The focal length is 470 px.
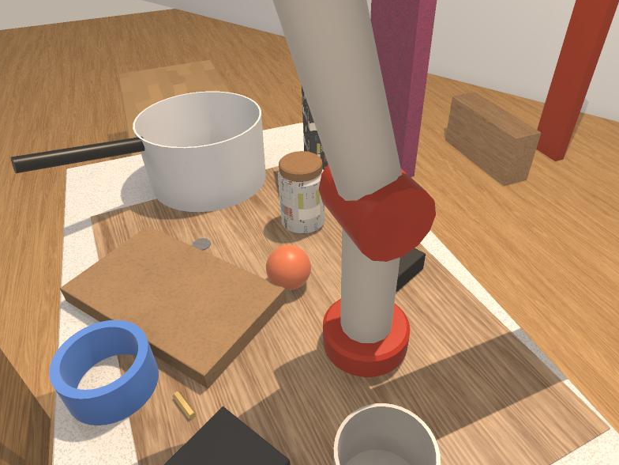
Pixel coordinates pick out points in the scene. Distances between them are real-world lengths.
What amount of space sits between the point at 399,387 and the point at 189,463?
0.725 feet

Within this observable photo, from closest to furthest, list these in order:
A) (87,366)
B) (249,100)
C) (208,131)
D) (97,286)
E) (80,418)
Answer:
(80,418) < (87,366) < (97,286) < (249,100) < (208,131)

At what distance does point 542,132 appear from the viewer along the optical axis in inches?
86.38

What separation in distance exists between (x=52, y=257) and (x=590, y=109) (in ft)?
8.69

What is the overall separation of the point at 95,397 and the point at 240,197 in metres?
0.39

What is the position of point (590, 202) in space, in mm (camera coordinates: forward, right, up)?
(1921, 1137, 123)

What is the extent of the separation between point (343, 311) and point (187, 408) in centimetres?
18.5

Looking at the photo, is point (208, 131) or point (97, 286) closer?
point (97, 286)

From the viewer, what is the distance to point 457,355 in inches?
20.69

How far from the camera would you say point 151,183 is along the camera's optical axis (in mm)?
764

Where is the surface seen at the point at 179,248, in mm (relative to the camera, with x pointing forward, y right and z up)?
(643, -176, -22)

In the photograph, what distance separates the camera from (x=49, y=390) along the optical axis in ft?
4.33

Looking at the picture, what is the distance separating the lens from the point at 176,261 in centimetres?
62.3

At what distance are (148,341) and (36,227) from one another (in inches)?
65.31

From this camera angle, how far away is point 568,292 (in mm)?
1542

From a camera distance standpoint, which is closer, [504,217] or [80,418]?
[80,418]

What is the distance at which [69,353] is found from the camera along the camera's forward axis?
492 mm

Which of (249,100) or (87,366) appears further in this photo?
(249,100)

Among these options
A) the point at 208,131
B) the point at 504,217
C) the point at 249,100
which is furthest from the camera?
the point at 504,217

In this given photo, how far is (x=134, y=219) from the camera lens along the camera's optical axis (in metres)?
0.74

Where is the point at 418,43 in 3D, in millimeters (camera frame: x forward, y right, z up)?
(1724, 393, 682)

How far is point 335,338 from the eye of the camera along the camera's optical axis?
50.6 cm

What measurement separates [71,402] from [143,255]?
225mm
